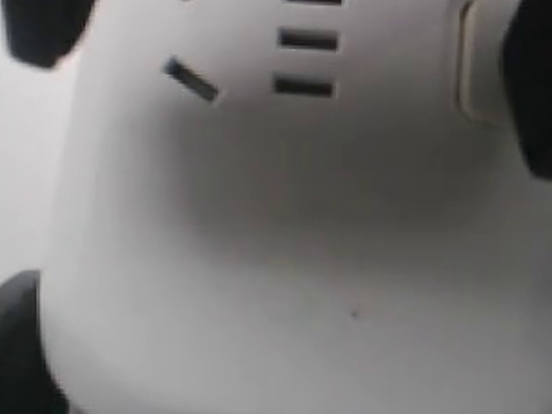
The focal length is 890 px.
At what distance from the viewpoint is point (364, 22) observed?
0.372 feet

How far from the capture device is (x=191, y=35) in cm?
11.5

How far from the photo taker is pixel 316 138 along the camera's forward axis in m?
0.110

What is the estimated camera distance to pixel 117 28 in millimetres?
117

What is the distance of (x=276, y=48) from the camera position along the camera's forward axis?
0.372 feet

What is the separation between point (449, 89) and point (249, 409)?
0.045 m

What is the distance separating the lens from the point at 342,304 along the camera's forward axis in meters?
0.105

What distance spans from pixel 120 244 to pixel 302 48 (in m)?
0.033

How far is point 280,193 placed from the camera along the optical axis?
0.108 metres

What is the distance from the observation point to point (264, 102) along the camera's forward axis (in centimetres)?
11.1

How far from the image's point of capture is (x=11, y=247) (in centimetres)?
14.1

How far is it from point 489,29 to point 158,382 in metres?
0.059

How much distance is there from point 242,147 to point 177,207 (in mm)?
11

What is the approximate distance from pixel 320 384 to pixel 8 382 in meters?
0.035

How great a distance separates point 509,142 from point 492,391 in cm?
3.0

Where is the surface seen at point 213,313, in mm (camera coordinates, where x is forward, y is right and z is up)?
(106, -7, -12)

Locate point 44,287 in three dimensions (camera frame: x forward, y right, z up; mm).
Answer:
(110, -28, -9)

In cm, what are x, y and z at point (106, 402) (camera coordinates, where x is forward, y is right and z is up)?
(8.6, -1.6, -1.8)
